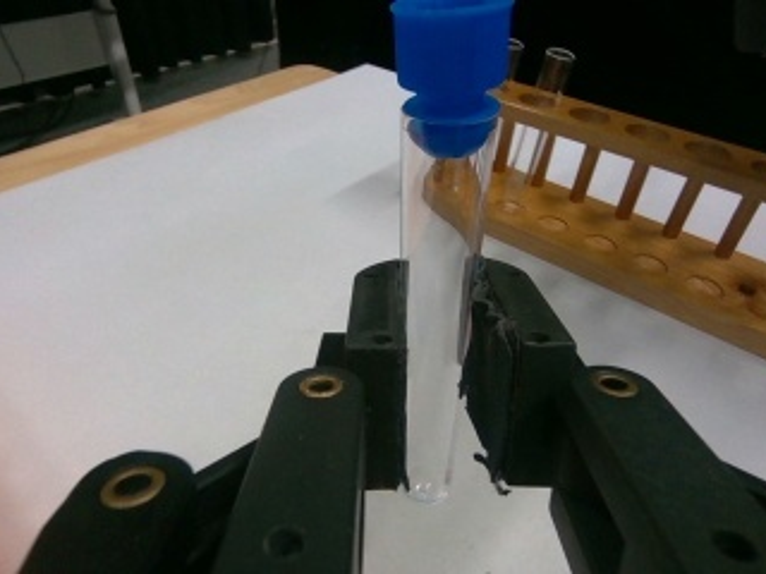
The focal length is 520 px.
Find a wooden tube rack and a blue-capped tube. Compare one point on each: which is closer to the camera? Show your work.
Wooden tube rack: pixel (736, 295), depth ≈ 28.1 cm
Blue-capped tube: pixel (453, 32), depth ≈ 5.7 cm
Comparison: 5.7 < 28.1
Answer: blue-capped tube
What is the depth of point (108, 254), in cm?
30.3
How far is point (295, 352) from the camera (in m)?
0.254
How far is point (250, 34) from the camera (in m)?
2.347
